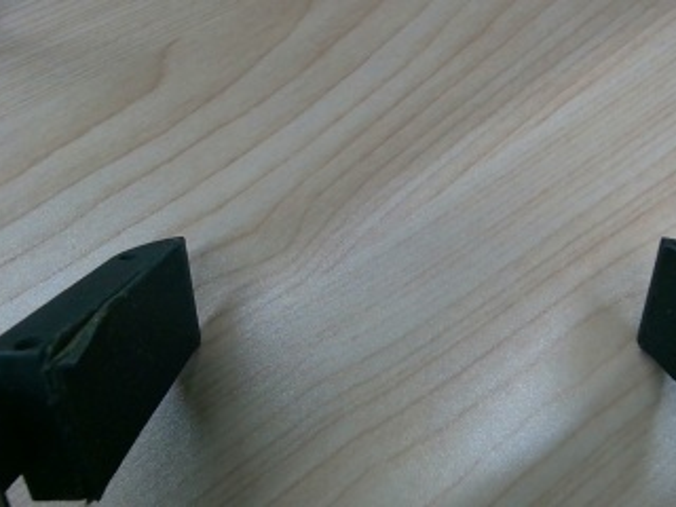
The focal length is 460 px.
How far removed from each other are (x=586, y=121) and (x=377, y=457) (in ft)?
0.226

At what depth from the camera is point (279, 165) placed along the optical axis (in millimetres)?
82

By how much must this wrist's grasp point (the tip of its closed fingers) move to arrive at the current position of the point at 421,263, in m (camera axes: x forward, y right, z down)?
(-0.036, -0.007, -0.001)

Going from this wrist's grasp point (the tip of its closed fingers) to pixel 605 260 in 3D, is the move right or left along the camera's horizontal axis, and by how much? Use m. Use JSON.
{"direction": "right", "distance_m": 0.024}

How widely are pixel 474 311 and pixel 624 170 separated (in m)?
0.039

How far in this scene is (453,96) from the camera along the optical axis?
0.084 m

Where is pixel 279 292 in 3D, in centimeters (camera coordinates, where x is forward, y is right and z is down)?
(7.4, -0.9, 0.6)

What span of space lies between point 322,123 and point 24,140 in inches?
2.09

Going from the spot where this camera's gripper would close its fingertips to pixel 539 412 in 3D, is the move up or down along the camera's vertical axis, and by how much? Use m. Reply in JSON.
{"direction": "down", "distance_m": 0.022}

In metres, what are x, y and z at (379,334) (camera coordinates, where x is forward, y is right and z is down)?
(0.071, 0.007, 0.013)

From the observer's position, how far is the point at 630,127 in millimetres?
80

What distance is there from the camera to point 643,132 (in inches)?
3.12

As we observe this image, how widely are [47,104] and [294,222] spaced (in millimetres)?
52

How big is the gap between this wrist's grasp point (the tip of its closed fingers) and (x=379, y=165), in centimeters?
3.7

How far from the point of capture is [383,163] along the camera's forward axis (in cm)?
8.1

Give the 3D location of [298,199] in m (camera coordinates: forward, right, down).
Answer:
(0.079, -0.006, -0.009)

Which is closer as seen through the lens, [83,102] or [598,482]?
[598,482]

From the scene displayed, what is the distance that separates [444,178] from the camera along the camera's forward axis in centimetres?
7.9

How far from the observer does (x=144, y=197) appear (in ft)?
0.267

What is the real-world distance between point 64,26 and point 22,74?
0.043 ft

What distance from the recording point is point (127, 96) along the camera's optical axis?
0.089m

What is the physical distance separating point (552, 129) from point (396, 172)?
3.0 cm

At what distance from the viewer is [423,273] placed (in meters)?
0.074
